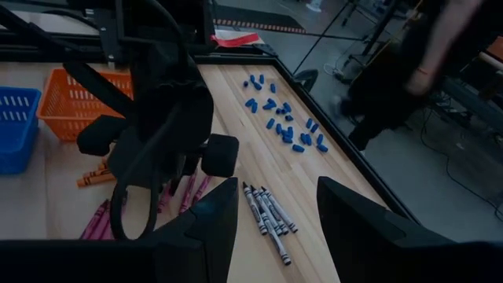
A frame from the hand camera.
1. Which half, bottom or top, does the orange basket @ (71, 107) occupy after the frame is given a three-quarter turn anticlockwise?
top
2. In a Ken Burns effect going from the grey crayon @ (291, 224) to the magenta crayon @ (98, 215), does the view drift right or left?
left
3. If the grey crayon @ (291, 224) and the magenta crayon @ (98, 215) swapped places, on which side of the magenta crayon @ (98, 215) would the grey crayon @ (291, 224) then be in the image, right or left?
left
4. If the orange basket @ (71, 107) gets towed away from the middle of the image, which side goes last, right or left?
right
